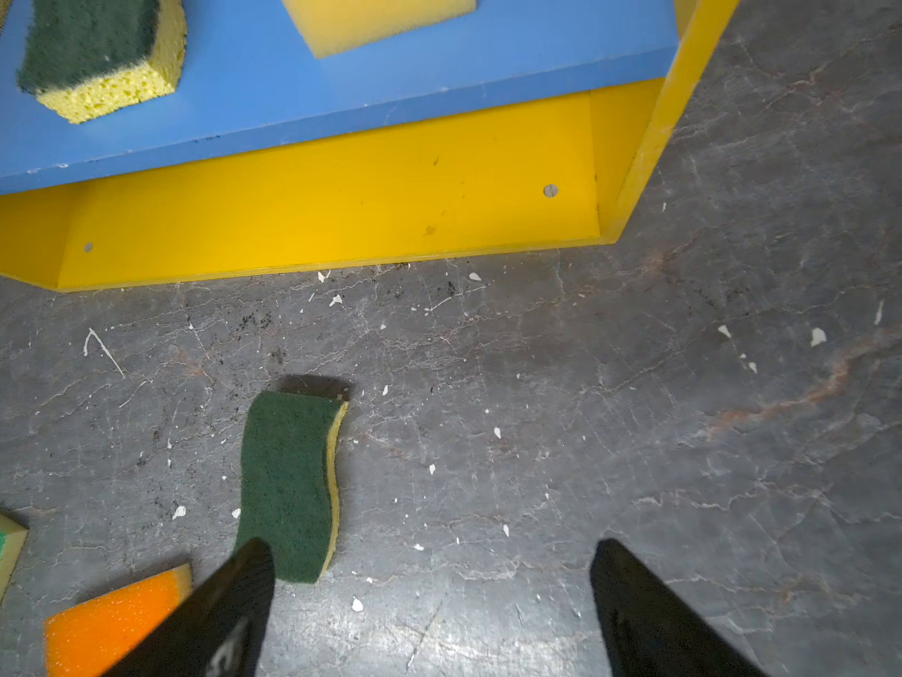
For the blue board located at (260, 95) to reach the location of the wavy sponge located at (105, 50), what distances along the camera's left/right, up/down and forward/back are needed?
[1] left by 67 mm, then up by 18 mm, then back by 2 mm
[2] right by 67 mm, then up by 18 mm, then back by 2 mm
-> [1] left by 67 mm, then up by 18 mm, then back by 2 mm
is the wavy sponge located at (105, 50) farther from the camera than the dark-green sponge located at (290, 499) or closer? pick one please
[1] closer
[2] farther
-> [1] closer
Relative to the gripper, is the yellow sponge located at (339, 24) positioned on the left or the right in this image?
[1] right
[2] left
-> [2] left
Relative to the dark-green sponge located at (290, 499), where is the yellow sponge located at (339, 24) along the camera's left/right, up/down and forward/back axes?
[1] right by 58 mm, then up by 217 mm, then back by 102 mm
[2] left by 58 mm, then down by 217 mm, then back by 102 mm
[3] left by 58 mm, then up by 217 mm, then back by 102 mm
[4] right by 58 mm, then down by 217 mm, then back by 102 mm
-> [1] right by 58 mm, then up by 217 mm, then back by 102 mm
